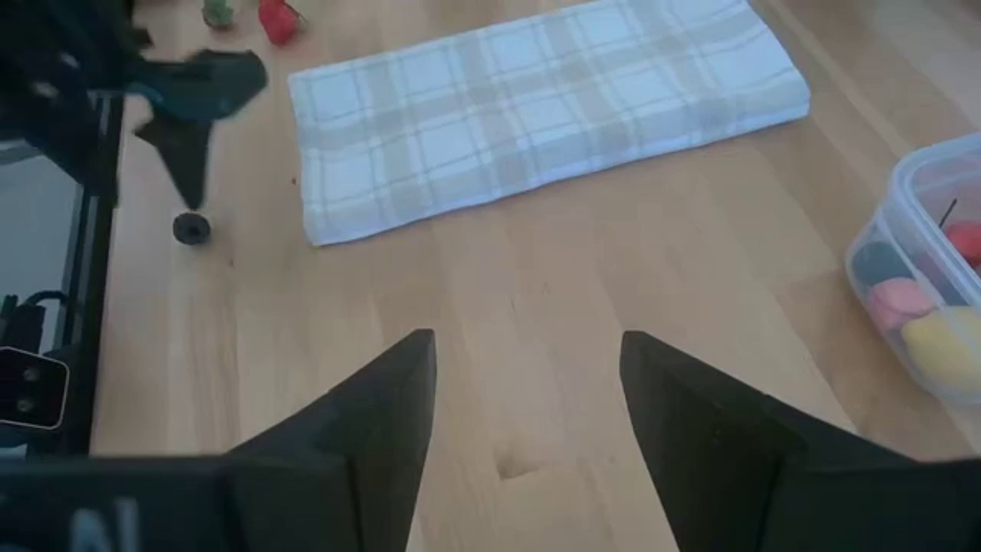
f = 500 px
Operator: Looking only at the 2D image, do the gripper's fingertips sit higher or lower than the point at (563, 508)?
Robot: Higher.
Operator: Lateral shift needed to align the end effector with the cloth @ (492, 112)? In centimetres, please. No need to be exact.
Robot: 1 cm to the left.
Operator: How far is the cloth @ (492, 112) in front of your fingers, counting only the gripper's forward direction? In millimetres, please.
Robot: 287 mm.
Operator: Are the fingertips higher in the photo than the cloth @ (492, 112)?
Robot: No.
